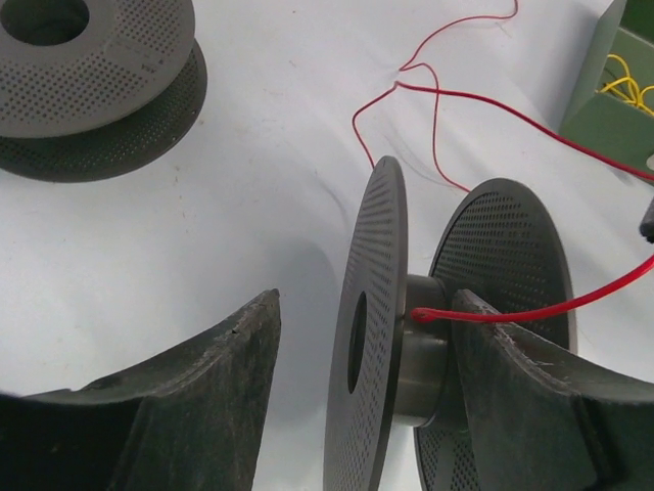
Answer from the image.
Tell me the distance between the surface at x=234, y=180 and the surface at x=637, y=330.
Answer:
approx. 37.3 centimeters
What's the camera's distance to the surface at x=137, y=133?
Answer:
approx. 36.6 centimeters
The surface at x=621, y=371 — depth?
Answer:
approx. 34.8 centimeters
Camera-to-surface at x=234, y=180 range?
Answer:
approx. 37.2 centimeters
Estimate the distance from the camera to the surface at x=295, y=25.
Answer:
approx. 43.6 centimeters
